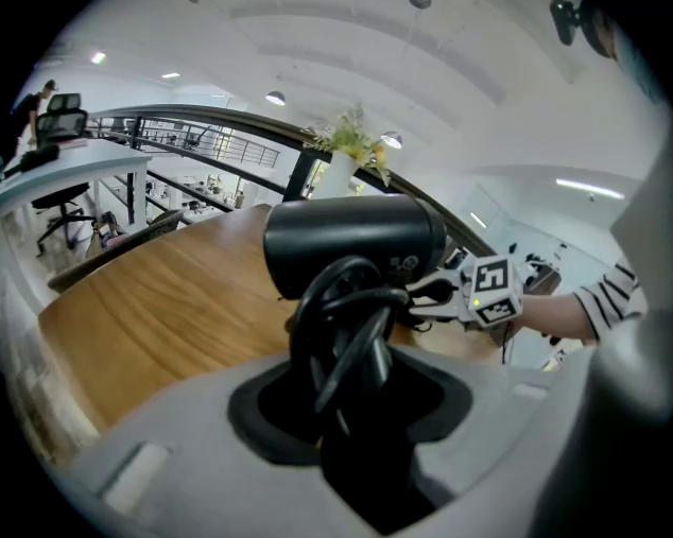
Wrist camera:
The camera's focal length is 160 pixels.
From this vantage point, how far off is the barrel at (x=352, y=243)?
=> ~0.10 metres.
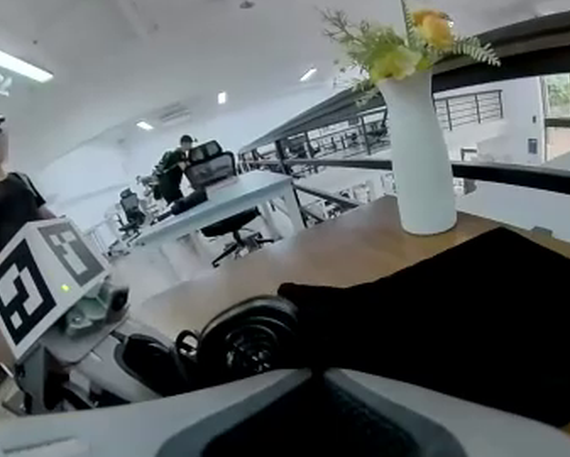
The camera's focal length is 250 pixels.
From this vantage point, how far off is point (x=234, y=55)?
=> ~3.79 metres.
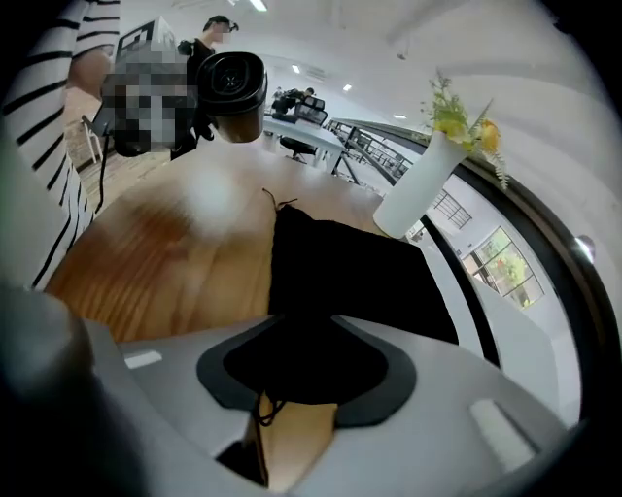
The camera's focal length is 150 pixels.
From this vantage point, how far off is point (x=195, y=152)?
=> ~0.29 metres.
